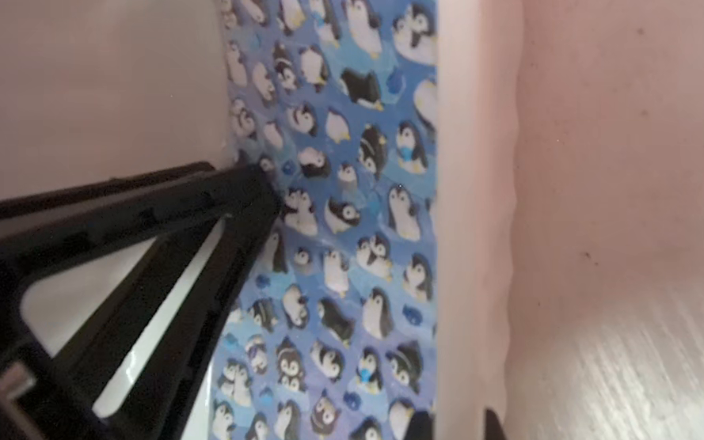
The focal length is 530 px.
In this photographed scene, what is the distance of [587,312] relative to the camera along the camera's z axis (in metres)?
0.125

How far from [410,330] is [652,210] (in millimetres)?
71

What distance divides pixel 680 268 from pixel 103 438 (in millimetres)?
126

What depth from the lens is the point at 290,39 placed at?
0.480ft

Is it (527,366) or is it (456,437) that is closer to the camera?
(456,437)

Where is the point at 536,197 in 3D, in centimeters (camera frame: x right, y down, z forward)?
(4.5, -0.5, 12.5)

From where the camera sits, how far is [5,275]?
0.120 m

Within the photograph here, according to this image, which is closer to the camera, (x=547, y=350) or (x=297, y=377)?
(x=547, y=350)

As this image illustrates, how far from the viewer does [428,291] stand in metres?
0.145

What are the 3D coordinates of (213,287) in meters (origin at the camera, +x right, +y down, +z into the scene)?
(-0.033, 0.015, 0.146)

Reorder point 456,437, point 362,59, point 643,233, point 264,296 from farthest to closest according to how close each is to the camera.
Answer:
point 264,296, point 362,59, point 643,233, point 456,437

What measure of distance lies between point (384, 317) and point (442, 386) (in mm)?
74

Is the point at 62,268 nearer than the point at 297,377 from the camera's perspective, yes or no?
Yes

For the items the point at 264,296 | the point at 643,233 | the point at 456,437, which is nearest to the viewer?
the point at 456,437

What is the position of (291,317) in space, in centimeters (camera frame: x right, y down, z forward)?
(-1.7, 2.7, 17.5)

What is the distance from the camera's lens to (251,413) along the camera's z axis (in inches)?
7.66

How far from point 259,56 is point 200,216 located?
44 mm

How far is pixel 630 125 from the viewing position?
110mm

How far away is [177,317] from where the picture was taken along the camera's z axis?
142 mm

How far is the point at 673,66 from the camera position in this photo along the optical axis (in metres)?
0.102

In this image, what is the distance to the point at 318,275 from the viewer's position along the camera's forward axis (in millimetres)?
165

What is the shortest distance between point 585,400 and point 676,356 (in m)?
0.025

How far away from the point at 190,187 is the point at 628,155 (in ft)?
0.350
